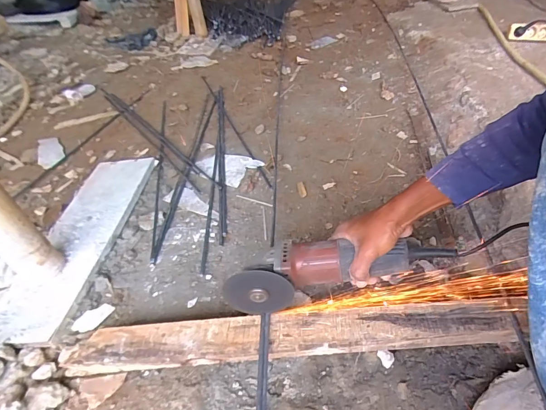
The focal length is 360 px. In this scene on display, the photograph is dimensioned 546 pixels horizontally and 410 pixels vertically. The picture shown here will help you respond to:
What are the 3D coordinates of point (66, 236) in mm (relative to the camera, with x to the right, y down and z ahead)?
(-434, 66, 842)

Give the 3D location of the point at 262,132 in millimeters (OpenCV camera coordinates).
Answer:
(-25, -222, 1103)

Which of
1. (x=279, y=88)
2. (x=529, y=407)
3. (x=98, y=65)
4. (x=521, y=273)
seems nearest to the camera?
(x=529, y=407)

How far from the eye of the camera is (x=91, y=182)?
38.85 inches

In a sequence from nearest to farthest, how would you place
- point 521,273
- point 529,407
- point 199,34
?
point 529,407, point 521,273, point 199,34

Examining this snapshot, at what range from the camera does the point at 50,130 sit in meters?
1.250

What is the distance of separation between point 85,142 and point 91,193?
29.7 cm

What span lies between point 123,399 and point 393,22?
1644 millimetres

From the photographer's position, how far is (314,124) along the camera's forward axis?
1102 mm

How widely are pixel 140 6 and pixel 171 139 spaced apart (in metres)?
1.760

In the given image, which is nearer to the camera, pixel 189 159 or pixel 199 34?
pixel 189 159

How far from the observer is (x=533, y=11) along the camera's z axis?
1.461 meters

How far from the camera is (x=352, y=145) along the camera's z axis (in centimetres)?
98.1

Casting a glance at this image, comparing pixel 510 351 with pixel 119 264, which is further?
pixel 119 264

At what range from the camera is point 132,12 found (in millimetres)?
2356

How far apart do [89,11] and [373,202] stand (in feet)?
6.896

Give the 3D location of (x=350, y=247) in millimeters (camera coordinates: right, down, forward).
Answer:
(115, 61, 509)

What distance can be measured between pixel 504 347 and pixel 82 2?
251.2 centimetres

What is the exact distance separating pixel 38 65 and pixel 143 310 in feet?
4.826

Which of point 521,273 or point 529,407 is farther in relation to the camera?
point 521,273

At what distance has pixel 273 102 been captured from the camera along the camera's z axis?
1263 mm

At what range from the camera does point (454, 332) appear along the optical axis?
0.472 metres

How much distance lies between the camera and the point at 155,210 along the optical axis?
2.952 ft
